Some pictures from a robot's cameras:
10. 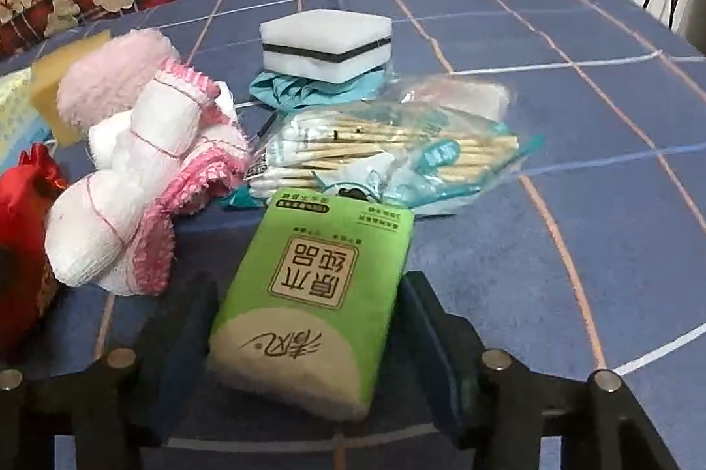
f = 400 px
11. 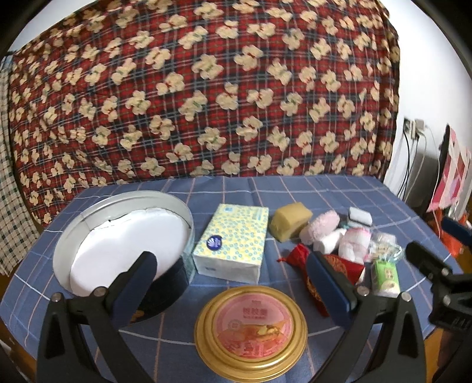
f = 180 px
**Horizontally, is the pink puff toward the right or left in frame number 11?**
right

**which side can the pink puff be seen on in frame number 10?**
left

